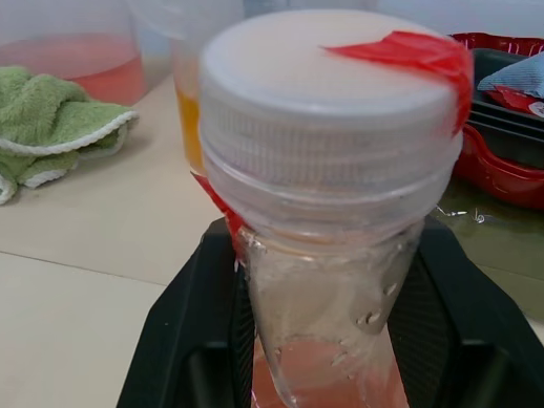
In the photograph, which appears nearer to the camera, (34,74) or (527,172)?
(527,172)

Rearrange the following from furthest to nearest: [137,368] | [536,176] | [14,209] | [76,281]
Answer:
[14,209]
[76,281]
[536,176]
[137,368]

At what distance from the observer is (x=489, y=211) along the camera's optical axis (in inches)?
9.16

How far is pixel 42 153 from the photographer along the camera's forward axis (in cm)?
31.8

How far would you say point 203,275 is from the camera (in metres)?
0.064

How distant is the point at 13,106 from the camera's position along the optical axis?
32.2 centimetres

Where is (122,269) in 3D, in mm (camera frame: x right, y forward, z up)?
(-99, 276, -43)

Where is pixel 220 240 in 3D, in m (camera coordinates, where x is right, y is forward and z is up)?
(-0.009, 0.071, -0.006)

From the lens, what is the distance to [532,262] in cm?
23.0

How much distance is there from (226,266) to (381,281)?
2.5cm

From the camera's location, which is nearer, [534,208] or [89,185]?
[534,208]

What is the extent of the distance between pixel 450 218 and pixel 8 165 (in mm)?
322

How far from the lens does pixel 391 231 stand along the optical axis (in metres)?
0.061

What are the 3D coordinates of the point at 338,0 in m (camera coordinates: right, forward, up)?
(0.043, 0.260, 0.131)

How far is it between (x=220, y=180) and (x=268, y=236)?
0.036 ft

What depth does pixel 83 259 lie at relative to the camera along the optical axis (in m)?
0.280

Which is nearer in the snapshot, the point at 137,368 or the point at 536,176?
the point at 137,368

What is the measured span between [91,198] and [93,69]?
0.154 metres

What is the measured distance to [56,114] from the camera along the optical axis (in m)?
0.345

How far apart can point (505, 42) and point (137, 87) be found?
1.243 feet

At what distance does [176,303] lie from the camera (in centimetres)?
6.2

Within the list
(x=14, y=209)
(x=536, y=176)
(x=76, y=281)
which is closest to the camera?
(x=536, y=176)

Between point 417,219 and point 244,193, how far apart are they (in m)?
0.027
